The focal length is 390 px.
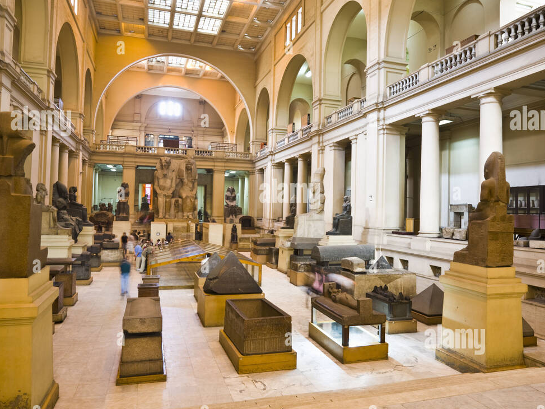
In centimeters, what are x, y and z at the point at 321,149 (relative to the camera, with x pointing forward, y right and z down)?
(1962, 248, -277)

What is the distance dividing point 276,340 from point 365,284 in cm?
434

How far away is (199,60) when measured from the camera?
3139cm

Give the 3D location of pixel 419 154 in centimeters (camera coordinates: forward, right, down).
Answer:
(1855, 713, -242)

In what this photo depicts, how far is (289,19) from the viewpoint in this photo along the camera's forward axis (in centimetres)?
2486

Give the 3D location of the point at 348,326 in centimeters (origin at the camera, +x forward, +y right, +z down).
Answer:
(560, 112, 180)

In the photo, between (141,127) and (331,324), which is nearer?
(331,324)

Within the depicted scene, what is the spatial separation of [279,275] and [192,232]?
8495 millimetres

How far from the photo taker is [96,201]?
36.3m

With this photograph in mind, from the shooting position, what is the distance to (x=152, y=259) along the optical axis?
1062 centimetres

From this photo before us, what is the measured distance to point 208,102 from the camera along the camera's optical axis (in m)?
37.5

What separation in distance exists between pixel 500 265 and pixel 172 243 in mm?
13327

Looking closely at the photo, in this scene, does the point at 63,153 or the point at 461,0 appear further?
the point at 63,153

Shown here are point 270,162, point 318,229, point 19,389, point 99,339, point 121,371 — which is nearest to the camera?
point 19,389

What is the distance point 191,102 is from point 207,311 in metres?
37.9

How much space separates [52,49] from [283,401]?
18616mm

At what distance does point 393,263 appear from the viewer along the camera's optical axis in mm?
12630

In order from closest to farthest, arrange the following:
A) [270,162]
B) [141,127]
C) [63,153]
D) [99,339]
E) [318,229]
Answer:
1. [99,339]
2. [318,229]
3. [63,153]
4. [270,162]
5. [141,127]

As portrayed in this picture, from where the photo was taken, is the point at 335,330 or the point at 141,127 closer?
the point at 335,330

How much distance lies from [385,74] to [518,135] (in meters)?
4.91

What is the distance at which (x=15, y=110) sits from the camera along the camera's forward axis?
13240 millimetres

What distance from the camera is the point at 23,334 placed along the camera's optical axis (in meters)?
3.13

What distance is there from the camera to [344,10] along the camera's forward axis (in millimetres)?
17871
